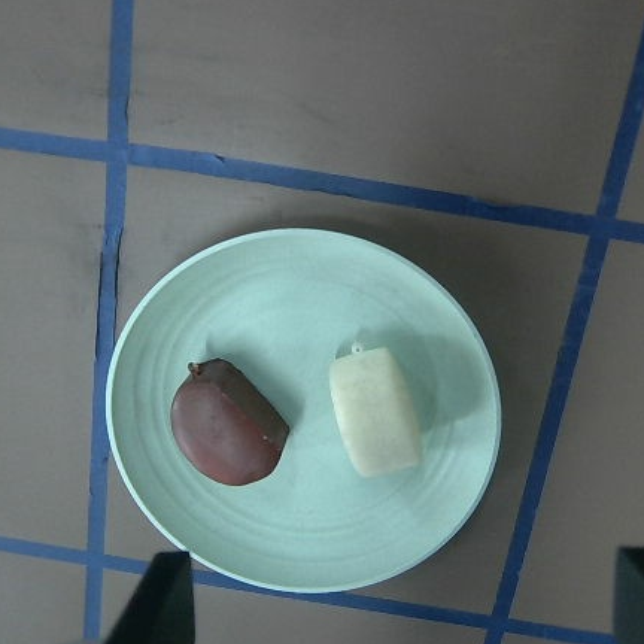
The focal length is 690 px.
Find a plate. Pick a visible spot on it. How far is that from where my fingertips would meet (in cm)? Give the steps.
Where the fingertips would meet: pixel (398, 566), depth ≈ 16.0 cm
Plate: pixel (276, 301), depth ≈ 35.5 cm
Forward = object depth − fingertip depth = 35.5 − 16.0 = 19.5 cm
Right of the fingertips ≈ -4.9 cm
Down from the fingertips ≈ -6.5 cm
Distance = √(forward² + right² + down²) = √(19.5² + (-4.9)² + (-6.5)²) = 21.1 cm
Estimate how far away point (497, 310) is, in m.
0.35
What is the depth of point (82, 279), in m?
0.36
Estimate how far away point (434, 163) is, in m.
0.33
